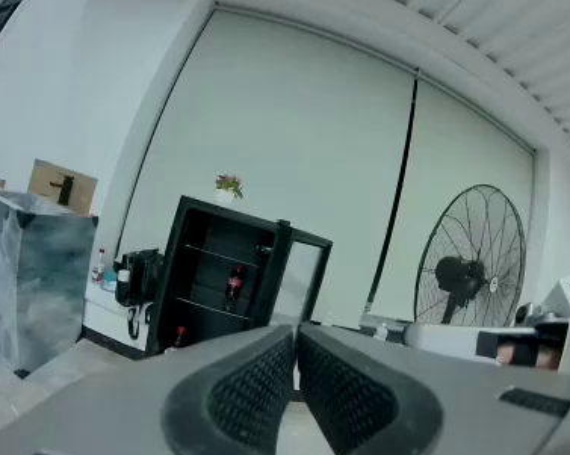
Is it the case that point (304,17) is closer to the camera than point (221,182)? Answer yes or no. No.
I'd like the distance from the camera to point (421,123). 1.53 meters from the camera.
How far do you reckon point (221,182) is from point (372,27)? About 1.68 meters apart.
